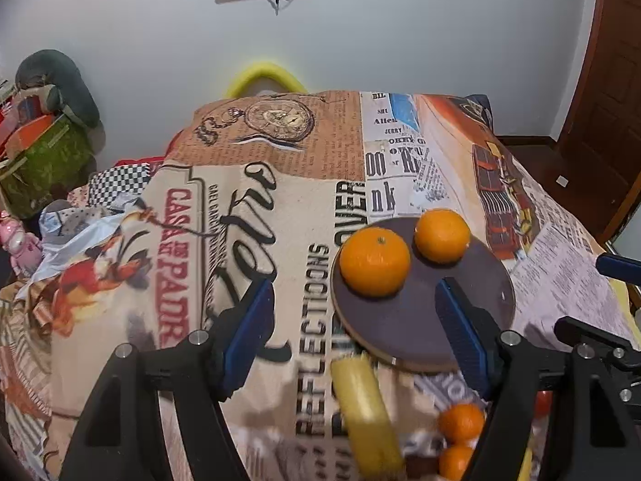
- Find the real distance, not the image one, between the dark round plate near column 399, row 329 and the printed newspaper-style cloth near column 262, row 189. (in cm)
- Approximately 23.9 cm
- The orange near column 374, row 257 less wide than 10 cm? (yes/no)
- Yes
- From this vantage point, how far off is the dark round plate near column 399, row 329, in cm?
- Approximately 24.2 cm
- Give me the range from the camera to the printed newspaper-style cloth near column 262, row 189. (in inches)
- Approximately 13.8 in
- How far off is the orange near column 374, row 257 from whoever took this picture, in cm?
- Approximately 24.4 cm
